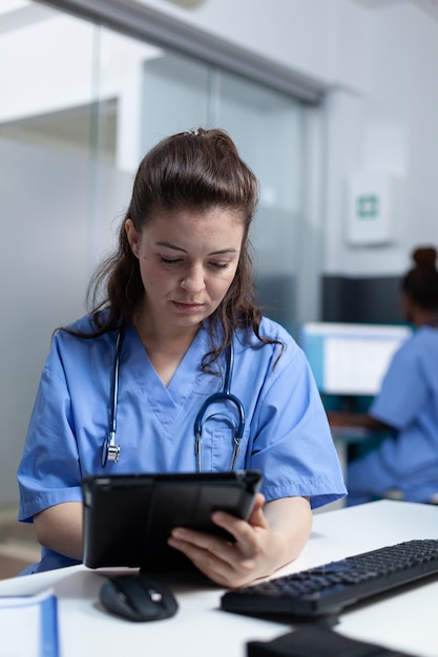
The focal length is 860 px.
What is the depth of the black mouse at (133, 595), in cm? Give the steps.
Opposite edges: (99, 600), (176, 600)
True span ~ 8.4 cm
Span in the image = 176 - 99 = 77 px
Distance = focal length * true span / span in the image = 860 * 8.4 / 77 = 93.8 cm
